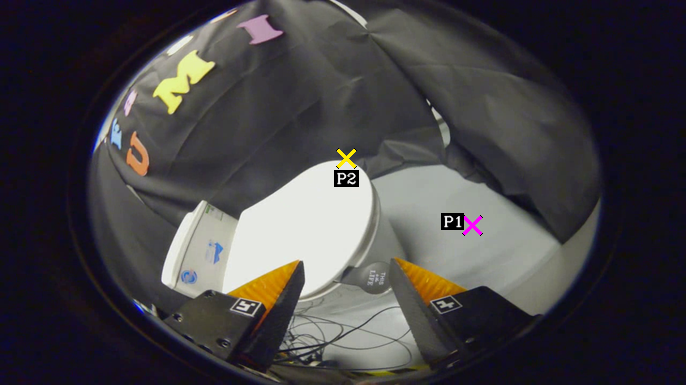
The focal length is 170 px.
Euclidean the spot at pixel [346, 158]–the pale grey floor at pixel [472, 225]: 772 mm
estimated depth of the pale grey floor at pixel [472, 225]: 488 mm
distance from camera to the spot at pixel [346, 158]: 1001 mm
